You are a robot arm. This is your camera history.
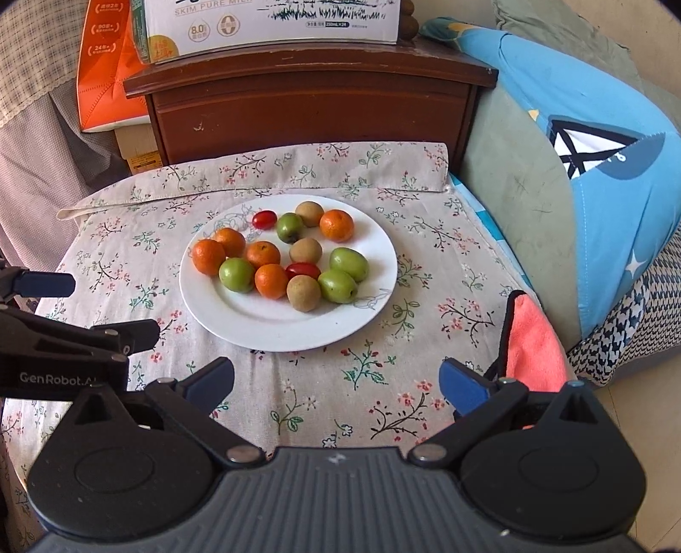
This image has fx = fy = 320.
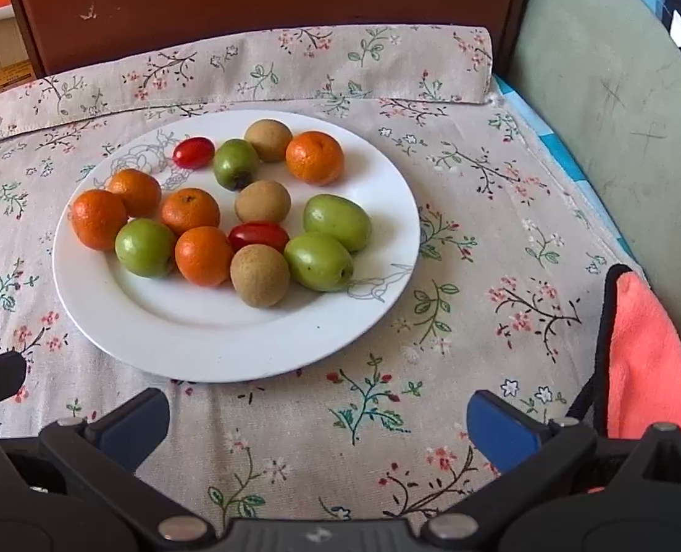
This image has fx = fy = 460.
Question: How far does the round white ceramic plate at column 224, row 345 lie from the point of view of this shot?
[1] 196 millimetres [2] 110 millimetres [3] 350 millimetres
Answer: 1

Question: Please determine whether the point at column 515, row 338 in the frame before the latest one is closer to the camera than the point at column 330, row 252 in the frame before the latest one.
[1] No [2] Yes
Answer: 2

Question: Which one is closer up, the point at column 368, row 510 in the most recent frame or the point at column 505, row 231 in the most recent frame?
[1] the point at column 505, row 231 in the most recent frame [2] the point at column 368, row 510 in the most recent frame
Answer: 2

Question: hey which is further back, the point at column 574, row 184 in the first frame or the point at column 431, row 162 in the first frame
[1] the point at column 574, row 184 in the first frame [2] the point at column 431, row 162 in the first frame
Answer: 2

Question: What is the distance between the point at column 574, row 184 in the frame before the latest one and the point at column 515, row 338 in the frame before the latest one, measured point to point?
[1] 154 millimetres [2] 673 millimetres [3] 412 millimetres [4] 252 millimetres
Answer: 1

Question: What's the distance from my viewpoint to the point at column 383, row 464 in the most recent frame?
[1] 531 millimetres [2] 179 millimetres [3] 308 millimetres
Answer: 2

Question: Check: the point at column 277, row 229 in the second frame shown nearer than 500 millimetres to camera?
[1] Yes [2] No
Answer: 1

